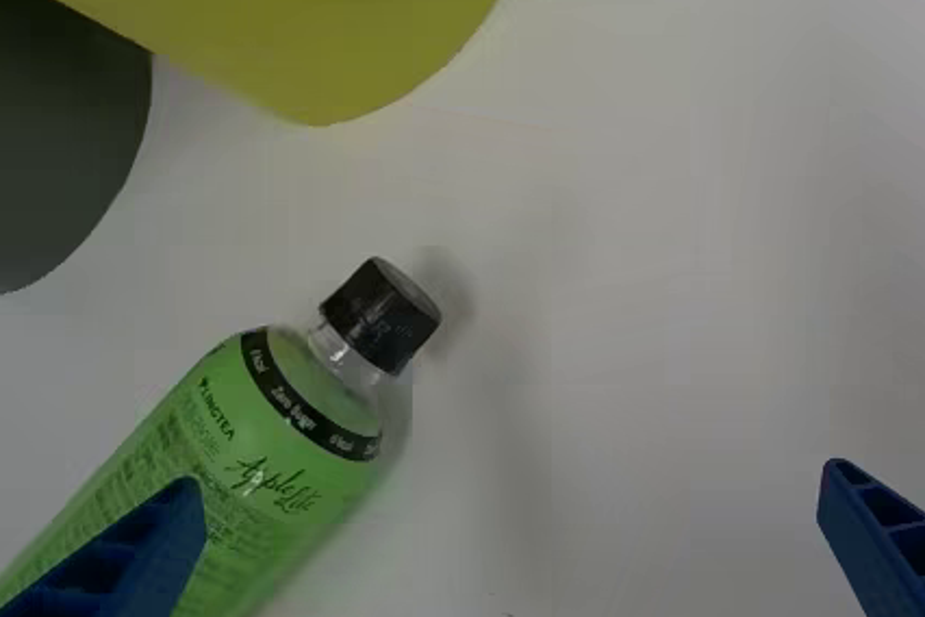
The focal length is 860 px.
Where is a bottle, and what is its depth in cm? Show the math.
Pixel: (276, 446)
Edges: (152, 410), (302, 555)
Size in the image = √((302 − 152)² + (555 − 410)²) = 209 px
Physical size ≈ 6.1 cm
Distance = focal length × physical size / size in the image = 860 × 6.1 / 209 = 25.1 cm
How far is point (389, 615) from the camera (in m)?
0.255
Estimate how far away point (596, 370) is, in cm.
25.4
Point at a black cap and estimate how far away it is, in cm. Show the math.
Pixel: (385, 316)
Edges: (347, 283), (418, 347)
Size in the image = √((418 − 347)² + (347 − 283)²) = 96 px
Physical size ≈ 2.8 cm
Distance = focal length × physical size / size in the image = 860 × 2.8 / 96 = 25.1 cm
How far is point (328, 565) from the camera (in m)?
0.272
